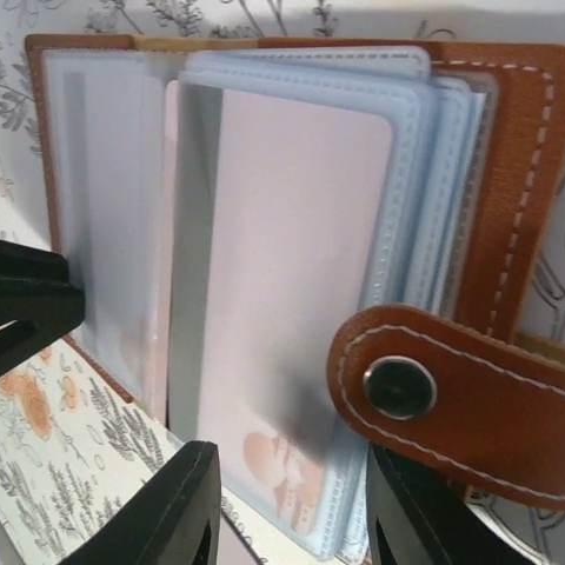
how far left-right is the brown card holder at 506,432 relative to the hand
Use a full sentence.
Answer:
The sideways correction needed to align the end effector with the brown card holder at 506,432 is 2.9 centimetres to the right.
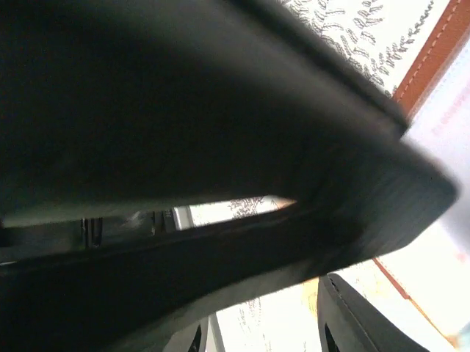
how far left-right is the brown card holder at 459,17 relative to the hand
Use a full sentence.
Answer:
The sideways correction needed to align the end effector with the brown card holder at 459,17 is 7.0 centimetres to the right.
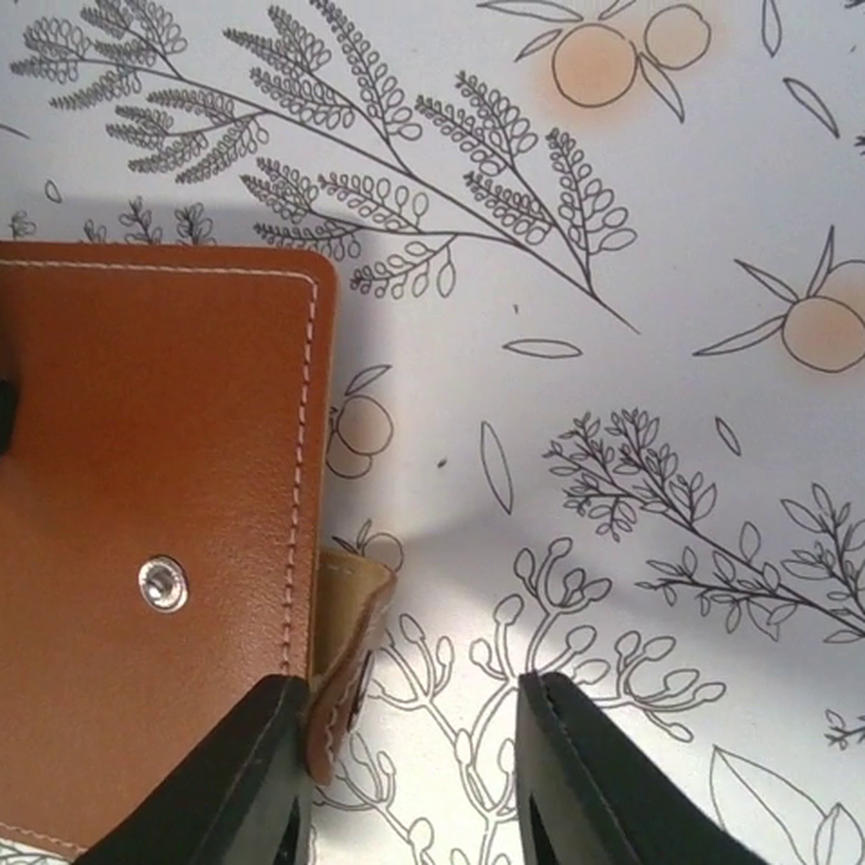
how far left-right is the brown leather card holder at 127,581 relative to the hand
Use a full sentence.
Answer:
The sideways correction needed to align the end effector with the brown leather card holder at 127,581 is 4.7 centimetres to the left.
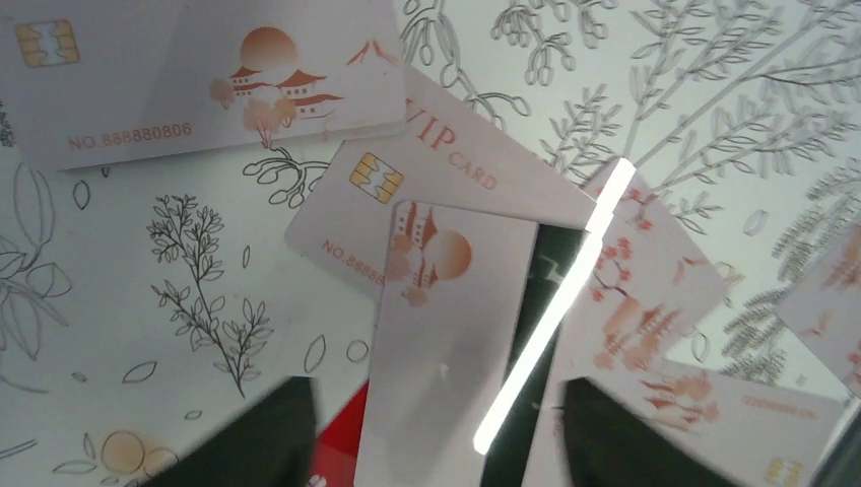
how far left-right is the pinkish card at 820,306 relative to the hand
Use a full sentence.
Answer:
The sideways correction needed to align the end effector with the pinkish card at 820,306 is 11.5 centimetres to the right.
